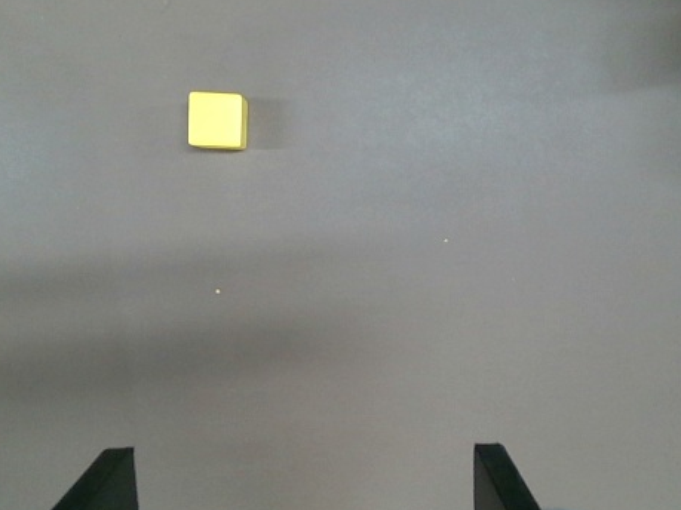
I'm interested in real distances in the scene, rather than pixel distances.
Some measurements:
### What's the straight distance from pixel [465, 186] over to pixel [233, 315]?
Roughly 27.9 cm.

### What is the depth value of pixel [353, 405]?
Roughly 62.7 cm.

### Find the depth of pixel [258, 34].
Roughly 57.5 cm.

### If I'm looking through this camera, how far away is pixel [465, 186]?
Roughly 59.0 cm.

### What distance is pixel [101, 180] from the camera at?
Roughly 60.1 cm.

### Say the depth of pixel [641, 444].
Roughly 62.3 cm.

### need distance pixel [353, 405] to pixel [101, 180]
Roughly 36.0 cm.

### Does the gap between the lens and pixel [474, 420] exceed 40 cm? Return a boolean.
True

